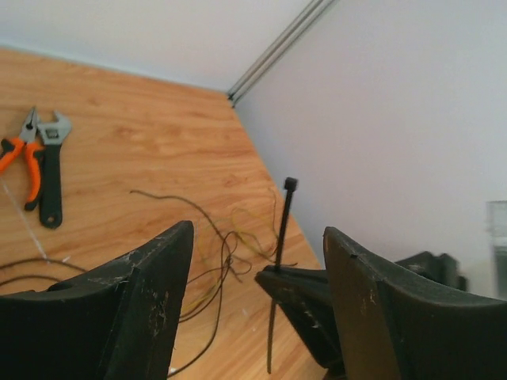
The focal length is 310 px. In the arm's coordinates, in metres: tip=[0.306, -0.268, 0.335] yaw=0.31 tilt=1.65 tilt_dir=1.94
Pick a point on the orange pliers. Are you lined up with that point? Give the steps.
Orange pliers: at (13, 146)
Where the gripper would land if lowered straight down: (65, 374)
Error right in the image ≈ -0.171 m
Error up in the image ≈ 0.216 m
Image right, in the arm's axes = (cos(yaw), sin(yaw)) = (cos(0.31), sin(0.31)) = (0.952, 0.305)
Image up, in the arm's axes = (-sin(yaw), cos(yaw)) = (-0.305, 0.952)
Move = error right × image right + error up × image up = -0.171 × (0.952, 0.305) + 0.216 × (-0.305, 0.952) = (-0.229, 0.153) m
Goal = tip + move = (0.306, -0.268) + (-0.229, 0.153) = (0.077, -0.115) m
Distance to move = √((-0.229)² + 0.153²) = 0.275 m
Lined up (within 0.02 m)? 0.275 ≥ 0.02, so no
